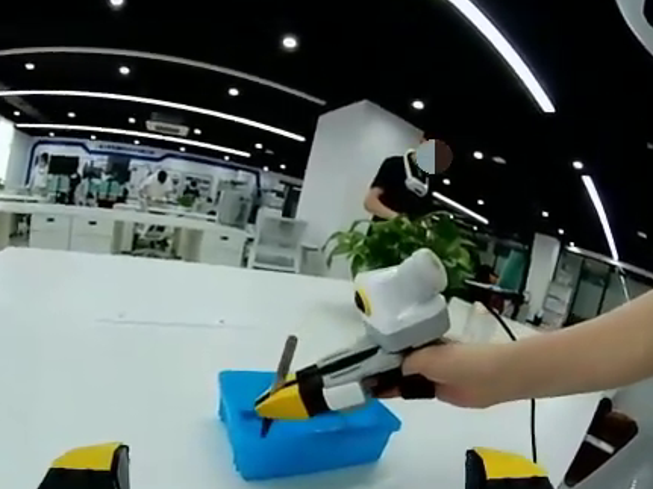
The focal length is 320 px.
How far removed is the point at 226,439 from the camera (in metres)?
0.263

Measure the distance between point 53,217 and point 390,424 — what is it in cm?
272.8

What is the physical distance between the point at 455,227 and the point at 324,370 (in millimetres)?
651

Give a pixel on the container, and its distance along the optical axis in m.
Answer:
(306, 448), 0.233 m

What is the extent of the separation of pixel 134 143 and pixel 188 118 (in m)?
1.013

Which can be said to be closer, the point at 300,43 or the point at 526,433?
the point at 526,433

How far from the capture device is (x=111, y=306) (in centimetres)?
50.7

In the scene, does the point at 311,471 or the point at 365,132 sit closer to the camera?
the point at 311,471

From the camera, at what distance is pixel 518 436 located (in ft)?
1.211

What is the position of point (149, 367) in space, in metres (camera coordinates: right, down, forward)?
(-0.234, 0.155, 0.352)

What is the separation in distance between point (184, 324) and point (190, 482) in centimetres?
37.1

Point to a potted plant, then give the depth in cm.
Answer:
[405, 242], 75.0 cm

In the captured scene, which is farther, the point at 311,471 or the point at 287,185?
the point at 287,185

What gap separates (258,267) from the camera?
291.9 centimetres

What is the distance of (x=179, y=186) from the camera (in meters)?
4.838

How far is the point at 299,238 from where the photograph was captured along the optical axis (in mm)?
3228

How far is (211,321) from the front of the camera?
58.1 cm

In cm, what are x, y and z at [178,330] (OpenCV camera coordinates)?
(-25.5, 14.3, 49.4)

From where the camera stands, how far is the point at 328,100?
12.280 ft
